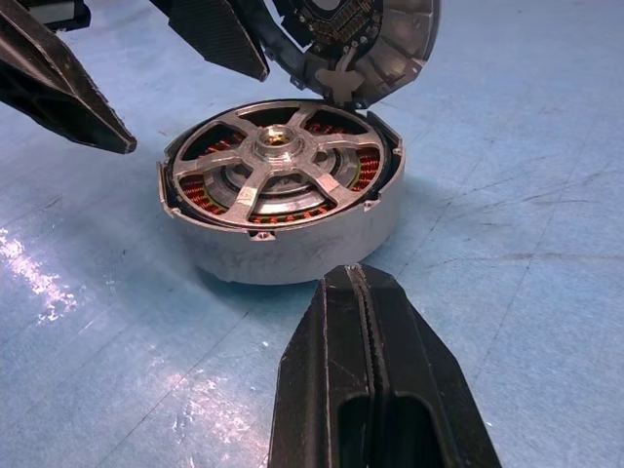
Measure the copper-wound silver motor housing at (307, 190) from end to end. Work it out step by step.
Physical span ≈ 8.5 cm
Edges: (161, 197), (402, 187)
Span in pixels = √((402 − 161)² + (197 − 187)²) = 241 px
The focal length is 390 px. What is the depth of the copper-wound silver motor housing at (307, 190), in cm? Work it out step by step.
Depth = focal length × physical span / span in pixels = 390 × 8.5 / 241 = 13.8 cm
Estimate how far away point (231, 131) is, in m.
0.171
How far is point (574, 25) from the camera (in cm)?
30.0
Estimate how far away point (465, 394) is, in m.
0.061
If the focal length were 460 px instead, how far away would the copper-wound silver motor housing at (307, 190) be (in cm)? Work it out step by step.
Depth = focal length × physical span / span in pixels = 460 × 8.5 / 241 = 16.2 cm
